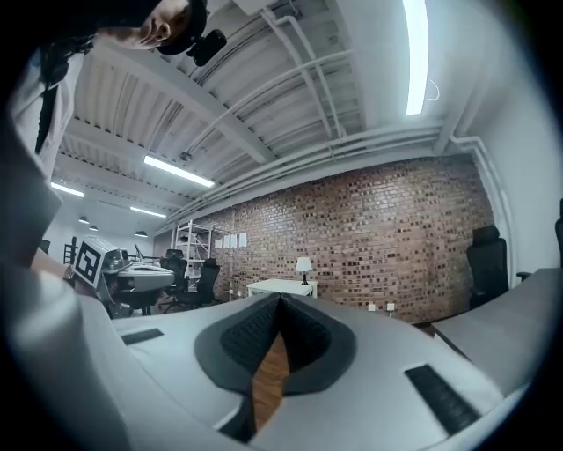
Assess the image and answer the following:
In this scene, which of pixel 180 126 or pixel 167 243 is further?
pixel 167 243

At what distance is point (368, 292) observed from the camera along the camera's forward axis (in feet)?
4.555

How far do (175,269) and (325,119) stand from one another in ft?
10.593

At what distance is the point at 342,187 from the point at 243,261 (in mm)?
2206

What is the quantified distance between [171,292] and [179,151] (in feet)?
8.246

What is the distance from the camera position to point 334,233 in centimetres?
176.5

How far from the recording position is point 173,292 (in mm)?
1783

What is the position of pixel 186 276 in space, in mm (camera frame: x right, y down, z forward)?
(-2010, 1089, 2333)

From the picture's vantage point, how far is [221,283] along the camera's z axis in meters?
2.711

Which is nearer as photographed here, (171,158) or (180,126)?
(180,126)

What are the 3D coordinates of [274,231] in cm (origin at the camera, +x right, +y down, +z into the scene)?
(-12.1, 11.3, 226.3)

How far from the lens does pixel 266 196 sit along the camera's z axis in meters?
2.508

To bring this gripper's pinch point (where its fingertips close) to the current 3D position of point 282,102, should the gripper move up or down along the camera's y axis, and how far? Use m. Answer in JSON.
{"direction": "up", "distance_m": 1.546}

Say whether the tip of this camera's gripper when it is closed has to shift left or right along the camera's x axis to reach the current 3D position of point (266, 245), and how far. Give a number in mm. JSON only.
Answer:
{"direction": "left", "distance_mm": 255}

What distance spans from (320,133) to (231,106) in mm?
1332

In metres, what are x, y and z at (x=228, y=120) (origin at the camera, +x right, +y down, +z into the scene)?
(-0.649, -1.265, 1.283)

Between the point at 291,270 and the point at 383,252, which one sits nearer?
the point at 383,252

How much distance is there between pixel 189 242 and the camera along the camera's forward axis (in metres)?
2.606

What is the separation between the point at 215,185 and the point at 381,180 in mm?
3454

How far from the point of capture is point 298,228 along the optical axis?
205.4 centimetres

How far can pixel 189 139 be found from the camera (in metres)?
1.643

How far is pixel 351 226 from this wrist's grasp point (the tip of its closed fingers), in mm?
1828

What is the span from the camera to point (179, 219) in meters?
4.612

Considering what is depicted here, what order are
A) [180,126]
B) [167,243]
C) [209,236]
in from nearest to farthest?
[180,126], [209,236], [167,243]

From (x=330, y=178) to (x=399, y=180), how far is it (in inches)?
40.33

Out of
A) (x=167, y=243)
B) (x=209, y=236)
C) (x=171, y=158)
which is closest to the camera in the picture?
(x=171, y=158)

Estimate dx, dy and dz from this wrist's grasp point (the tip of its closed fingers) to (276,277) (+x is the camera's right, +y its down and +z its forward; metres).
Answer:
(-0.079, 0.806, 1.966)
